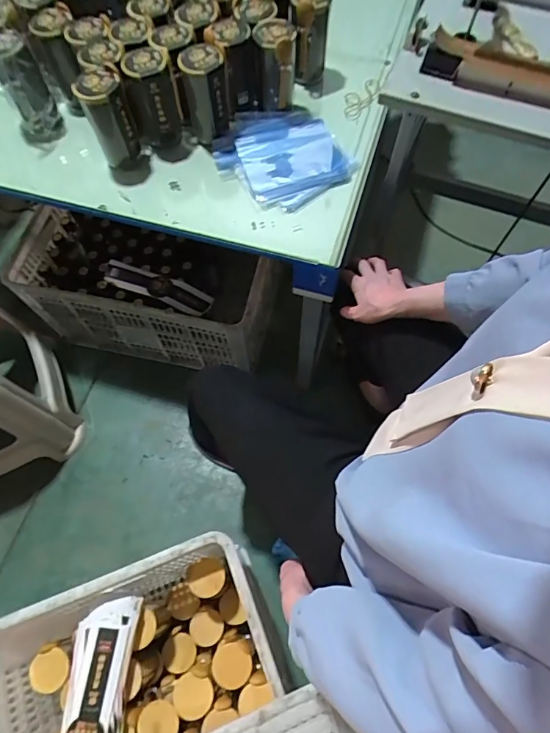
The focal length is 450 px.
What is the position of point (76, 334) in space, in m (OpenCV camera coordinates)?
(-0.545, -0.087, 1.237)

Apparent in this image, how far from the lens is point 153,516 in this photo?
109.0 centimetres

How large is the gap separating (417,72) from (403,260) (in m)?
0.832

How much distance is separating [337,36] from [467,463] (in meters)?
0.795

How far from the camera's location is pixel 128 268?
1092 millimetres

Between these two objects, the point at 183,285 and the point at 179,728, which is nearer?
the point at 179,728

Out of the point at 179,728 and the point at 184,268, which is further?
the point at 184,268

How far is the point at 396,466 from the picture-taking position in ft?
1.372

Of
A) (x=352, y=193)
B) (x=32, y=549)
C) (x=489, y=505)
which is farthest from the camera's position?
(x=32, y=549)

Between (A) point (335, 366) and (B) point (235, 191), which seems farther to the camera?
(A) point (335, 366)

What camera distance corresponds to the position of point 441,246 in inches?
55.25

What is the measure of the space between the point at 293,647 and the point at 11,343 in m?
1.120

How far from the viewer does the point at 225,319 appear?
4.396 feet

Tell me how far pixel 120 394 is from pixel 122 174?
63.7 cm

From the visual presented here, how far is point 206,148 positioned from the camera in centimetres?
77.0

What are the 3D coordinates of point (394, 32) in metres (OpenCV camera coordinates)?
(0.232, -0.649, 0.879)

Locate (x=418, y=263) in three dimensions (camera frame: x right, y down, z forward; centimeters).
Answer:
(45.1, -32.6, 141.9)

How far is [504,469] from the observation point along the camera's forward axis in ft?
0.840

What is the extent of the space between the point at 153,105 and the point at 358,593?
2.474ft

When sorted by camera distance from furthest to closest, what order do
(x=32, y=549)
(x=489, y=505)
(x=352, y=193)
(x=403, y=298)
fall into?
1. (x=32, y=549)
2. (x=352, y=193)
3. (x=403, y=298)
4. (x=489, y=505)

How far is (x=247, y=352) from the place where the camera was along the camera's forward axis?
3.676 ft

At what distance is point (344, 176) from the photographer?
74.1 centimetres

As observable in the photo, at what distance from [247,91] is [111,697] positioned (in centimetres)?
100.9
